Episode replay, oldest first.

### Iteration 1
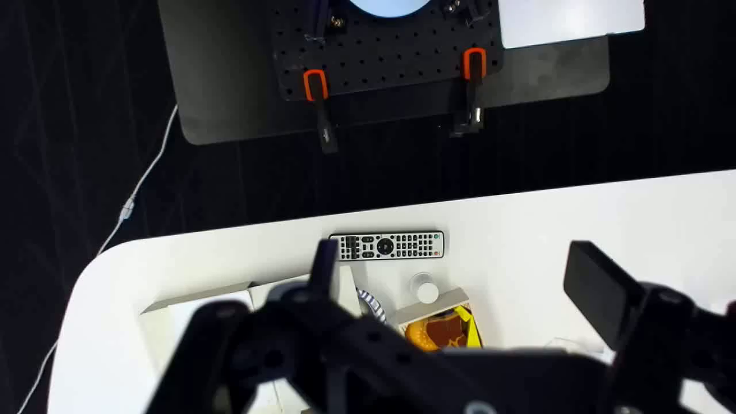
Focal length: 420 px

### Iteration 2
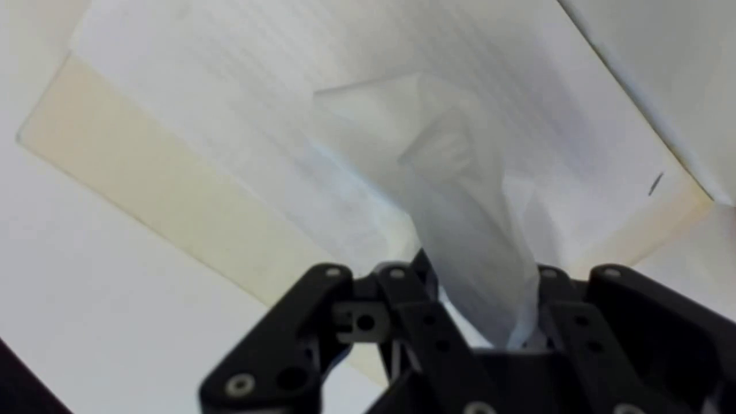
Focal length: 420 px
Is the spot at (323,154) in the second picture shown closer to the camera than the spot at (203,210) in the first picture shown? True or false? true
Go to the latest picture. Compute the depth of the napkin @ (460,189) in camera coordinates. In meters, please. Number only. 0.14
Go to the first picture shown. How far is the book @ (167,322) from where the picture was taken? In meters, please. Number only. 0.73
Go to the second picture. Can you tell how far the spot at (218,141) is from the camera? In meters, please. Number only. 0.19
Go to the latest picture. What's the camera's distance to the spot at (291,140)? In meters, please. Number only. 0.19
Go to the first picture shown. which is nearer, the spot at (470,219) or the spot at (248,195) spot at (470,219)
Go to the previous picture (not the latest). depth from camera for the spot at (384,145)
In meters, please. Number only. 1.44
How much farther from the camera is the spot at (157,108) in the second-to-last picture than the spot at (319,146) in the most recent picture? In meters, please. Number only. 1.21
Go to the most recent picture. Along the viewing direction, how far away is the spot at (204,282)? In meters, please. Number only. 0.23
